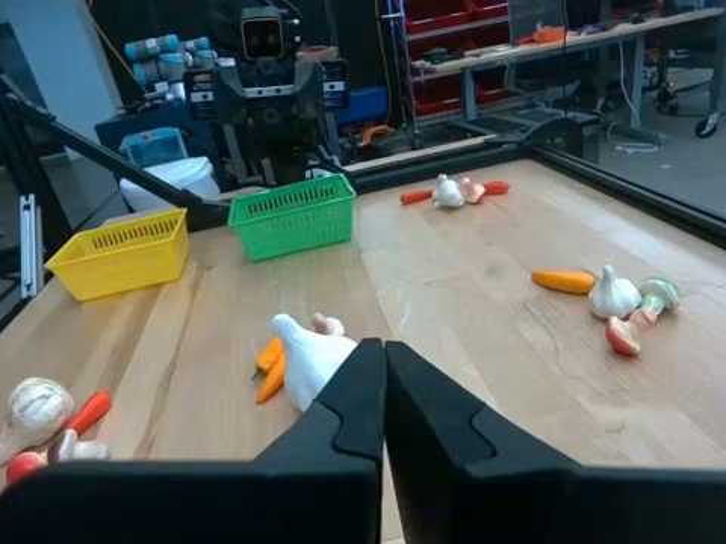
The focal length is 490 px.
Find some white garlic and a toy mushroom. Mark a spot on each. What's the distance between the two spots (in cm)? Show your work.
White garlic: at (616, 296), depth: about 35.6 cm
Toy mushroom: at (660, 292), depth: about 35.4 cm
Offset across the image: about 3.1 cm
Depth offset = 35.6 - 35.4 = 0.2 cm
Total distance = sqrt(offset across the image^2 + depth offset^2) = sqrt(3.1^2 + 0.2^2) = 3.1 cm
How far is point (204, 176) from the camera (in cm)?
234.7
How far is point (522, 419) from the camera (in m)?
0.300
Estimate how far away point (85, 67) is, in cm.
379.8
